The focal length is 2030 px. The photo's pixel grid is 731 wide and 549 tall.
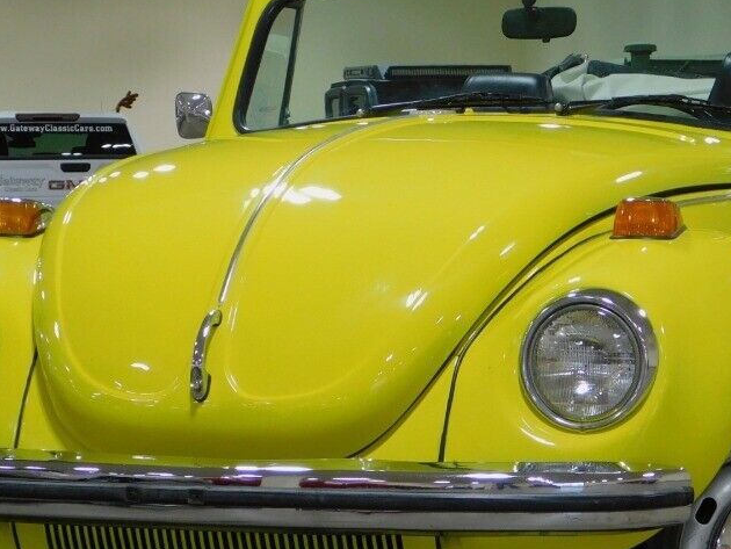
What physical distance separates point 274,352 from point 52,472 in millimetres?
418

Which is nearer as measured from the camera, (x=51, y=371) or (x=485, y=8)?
(x=51, y=371)

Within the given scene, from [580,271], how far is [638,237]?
0.15m

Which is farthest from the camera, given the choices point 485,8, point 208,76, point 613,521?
point 208,76

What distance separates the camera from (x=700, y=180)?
12.5 feet

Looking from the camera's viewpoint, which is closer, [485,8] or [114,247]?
[114,247]

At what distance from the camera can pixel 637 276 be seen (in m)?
3.34

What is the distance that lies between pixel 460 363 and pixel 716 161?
83 cm

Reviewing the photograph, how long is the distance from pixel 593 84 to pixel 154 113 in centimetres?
2028

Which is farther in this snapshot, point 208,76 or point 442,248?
point 208,76

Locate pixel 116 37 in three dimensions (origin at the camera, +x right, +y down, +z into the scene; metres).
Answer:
(-2.94, -2.80, 24.33)

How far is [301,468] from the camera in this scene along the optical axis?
3.25 meters

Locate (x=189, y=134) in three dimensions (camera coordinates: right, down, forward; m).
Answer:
(-0.42, -0.34, 4.94)

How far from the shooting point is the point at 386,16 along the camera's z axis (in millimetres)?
4754

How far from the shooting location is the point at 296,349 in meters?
3.43

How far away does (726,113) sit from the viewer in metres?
4.24

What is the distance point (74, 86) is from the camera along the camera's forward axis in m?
24.1

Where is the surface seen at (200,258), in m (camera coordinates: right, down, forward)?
(-0.29, -0.03, 3.61)

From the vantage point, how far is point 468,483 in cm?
316

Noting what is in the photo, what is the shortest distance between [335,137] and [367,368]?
77 cm

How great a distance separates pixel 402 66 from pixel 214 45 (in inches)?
799

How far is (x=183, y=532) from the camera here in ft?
11.2

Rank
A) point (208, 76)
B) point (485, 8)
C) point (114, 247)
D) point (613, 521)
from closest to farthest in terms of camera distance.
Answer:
point (613, 521), point (114, 247), point (485, 8), point (208, 76)
